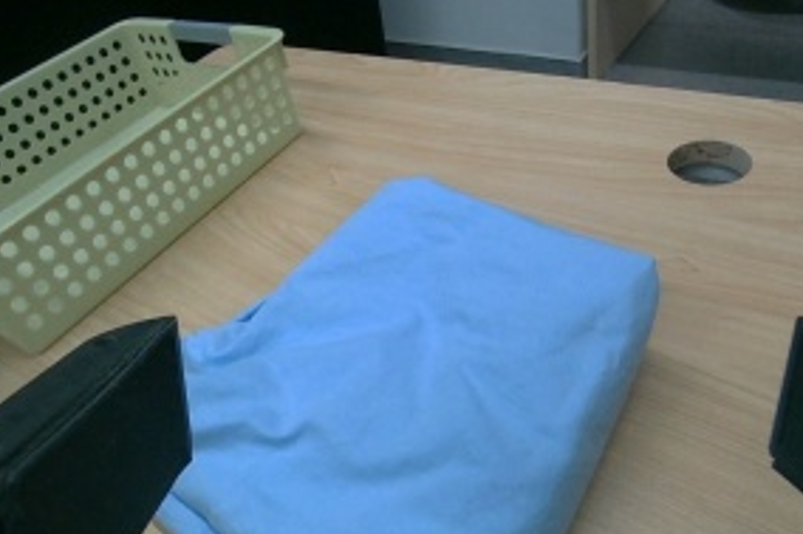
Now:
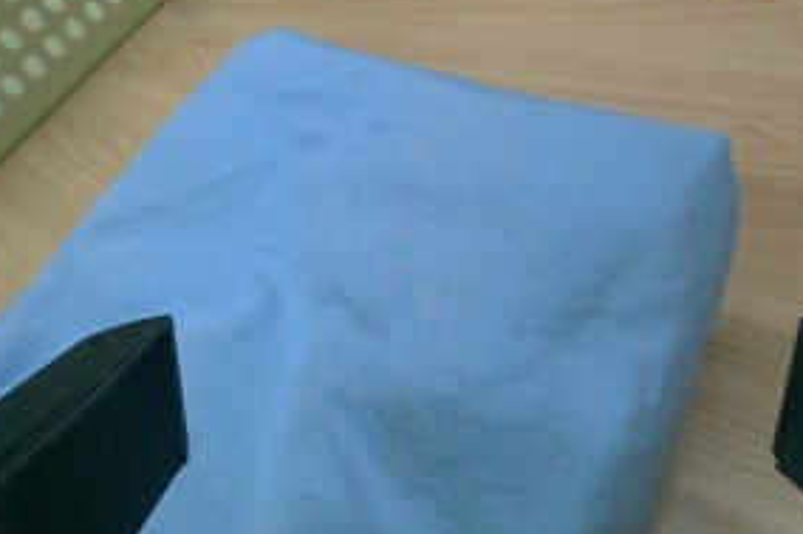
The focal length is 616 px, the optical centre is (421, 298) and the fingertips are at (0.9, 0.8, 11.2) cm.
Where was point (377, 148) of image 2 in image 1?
[483, 247]
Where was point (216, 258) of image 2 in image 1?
[383, 296]
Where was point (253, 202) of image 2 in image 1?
[406, 267]
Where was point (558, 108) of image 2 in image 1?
[577, 238]
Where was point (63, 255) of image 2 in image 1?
[287, 287]
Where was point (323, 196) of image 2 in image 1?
[451, 268]
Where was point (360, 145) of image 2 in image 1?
[472, 245]
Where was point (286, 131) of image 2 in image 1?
[428, 232]
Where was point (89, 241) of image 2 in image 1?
[302, 281]
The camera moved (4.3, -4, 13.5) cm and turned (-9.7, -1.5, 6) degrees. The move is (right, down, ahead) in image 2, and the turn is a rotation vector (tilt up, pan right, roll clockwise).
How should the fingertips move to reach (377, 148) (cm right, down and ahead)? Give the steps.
Match in image 1: (483, 247)
Lens distortion: small
With the camera's turn undone = (483, 247) rotated by (9.7, 1.5, -6) degrees = (490, 132)
Disparity in x = 490 - 377 = 113 px
Pixels from centre = 490 - 421 = 69 px
Depth = (focal length * move right - pixels from centre * move ahead) / disparity = (616 * 4.3 - 69 * 13.5) / 113 = (2648.8 - 931.5) / 113 = 1717.3 / 113 = 15.2 cm
Right of the camera = (x - centre x) * depth / focal length = (377 - 421) * 15.2 / 616 = -1.1 cm
Down from the camera = (y - centre y) * depth / focal length = (148 - 298) * 15.2 / 616 = -3.7 cm
Offset = (right, down, depth) - fingertips = (-1.1, -3.7, 15.2) - (0.9, 0.8, 11.2) = (-2.0, -4.5, 4.0) cm
Between the fingers? no
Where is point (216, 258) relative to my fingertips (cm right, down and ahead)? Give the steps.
Match in image 1: (383, 296)
Lens distortion: small
With the camera's turn undone = (383, 296) rotated by (9.7, 1.5, -6) degrees = (393, 194)
Disparity in x = 393 - 216 = 177 px
Pixels from centre = 393 - 421 = -28 px
Depth = (focal length * move right - pixels from centre * move ahead) / disparity = (616 * 4.3 - (-28) * 13.5) / 177 = (2648.8 - (-378)) / 177 = 3026.8 / 177 = 17.1 cm
Right of the camera = (x - centre x) * depth / focal length = (216 - 421) * 17.1 / 616 = -5.7 cm
Down from the camera = (y - centre y) * depth / focal length = (258 - 298) * 17.1 / 616 = -1.1 cm
Offset = (right, down, depth) - fingertips = (-5.7, -1.1, 17.1) - (0.9, 0.8, 11.2) = (-6.6, -1.9, 5.9) cm
Between the fingers? no
